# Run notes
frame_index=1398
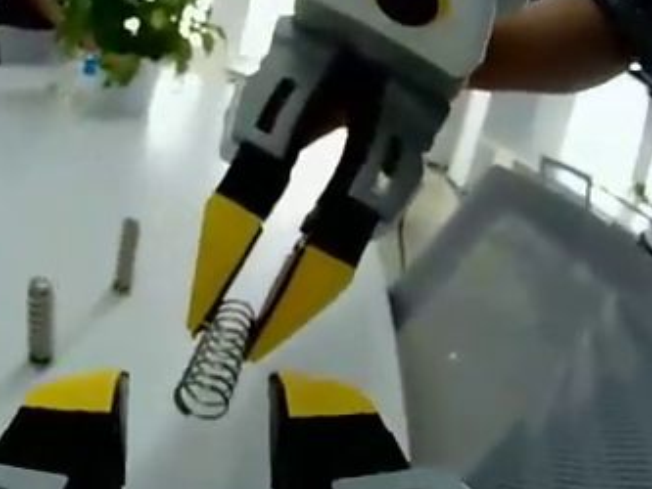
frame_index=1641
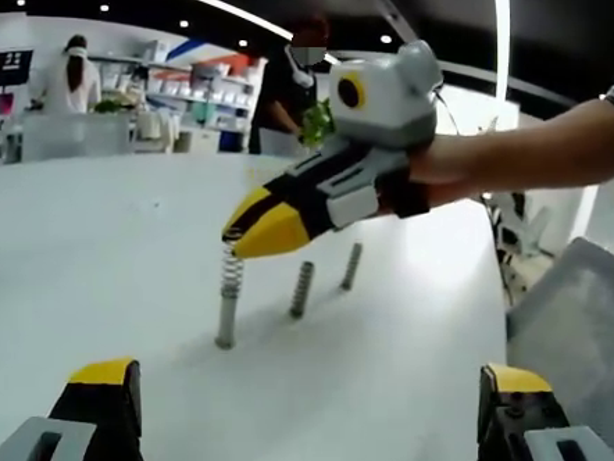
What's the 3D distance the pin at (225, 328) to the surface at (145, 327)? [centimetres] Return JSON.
{"result_cm": 7.6}
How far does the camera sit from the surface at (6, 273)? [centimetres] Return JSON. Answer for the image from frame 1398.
{"result_cm": 23.9}
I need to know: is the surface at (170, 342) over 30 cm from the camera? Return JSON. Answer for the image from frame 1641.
{"result": false}
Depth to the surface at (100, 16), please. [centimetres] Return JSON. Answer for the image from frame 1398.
{"result_cm": 68.3}
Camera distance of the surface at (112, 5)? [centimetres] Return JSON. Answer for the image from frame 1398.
{"result_cm": 67.9}
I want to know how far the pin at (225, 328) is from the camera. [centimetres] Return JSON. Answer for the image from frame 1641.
{"result_cm": 21.6}
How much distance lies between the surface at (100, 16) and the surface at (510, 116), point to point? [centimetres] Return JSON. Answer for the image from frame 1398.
{"result_cm": 473.1}
